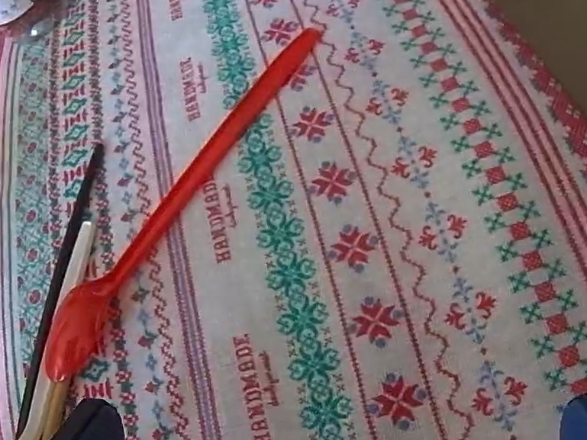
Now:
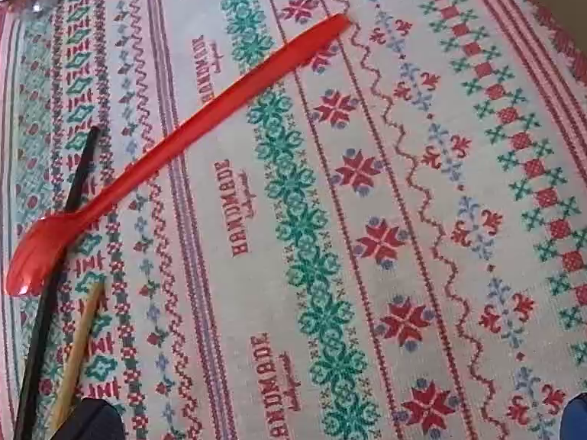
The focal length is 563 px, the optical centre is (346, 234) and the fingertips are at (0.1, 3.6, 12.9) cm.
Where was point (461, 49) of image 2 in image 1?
[429, 65]
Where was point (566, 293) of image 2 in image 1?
[526, 291]
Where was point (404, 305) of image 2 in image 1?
[375, 305]
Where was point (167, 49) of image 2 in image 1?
[157, 71]
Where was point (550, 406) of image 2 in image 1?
[512, 397]
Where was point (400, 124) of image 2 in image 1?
[371, 137]
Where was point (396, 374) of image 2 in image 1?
[367, 370]
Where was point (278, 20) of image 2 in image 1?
[259, 43]
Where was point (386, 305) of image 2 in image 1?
[358, 306]
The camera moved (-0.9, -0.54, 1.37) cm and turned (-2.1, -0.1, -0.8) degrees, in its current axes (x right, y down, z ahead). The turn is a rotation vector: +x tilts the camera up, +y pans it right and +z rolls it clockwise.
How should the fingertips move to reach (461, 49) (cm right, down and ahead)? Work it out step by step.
In image 1: (429, 65)
Lens distortion: too large to triangulate
Depth ≈ 20.6 cm
Right of the camera ≈ 4.4 cm
Down from the camera ≈ -7.2 cm
Offset = (right, down, depth) − fingertips = (4.4, -7.2, 20.6) − (0.1, 3.6, 12.9) = (4.3, -10.8, 7.7) cm
Would the fingertips close on that exact spot? no
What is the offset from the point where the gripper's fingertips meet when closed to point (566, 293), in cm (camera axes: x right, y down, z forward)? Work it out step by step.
In image 1: (526, 291)
Lens distortion: too large to triangulate
Depth ≈ 16.5 cm
Right of the camera ≈ 6.8 cm
Down from the camera ≈ 1.9 cm
Offset = (right, down, depth) − fingertips = (6.8, 1.9, 16.5) − (0.1, 3.6, 12.9) = (6.7, -1.7, 3.6) cm
Would the fingertips close on that exact spot? no
